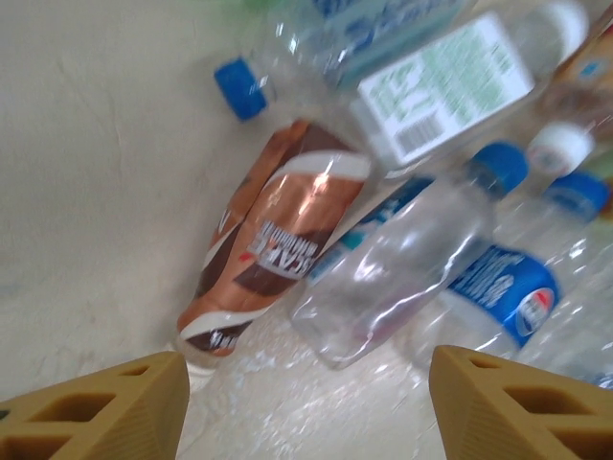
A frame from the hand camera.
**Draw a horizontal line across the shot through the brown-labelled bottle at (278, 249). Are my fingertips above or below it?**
below

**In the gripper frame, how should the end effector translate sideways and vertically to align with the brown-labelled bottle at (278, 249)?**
left by 1.4 cm, down by 2.0 cm

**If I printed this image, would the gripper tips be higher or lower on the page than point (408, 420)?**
higher

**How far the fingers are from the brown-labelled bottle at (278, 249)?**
9.7 cm

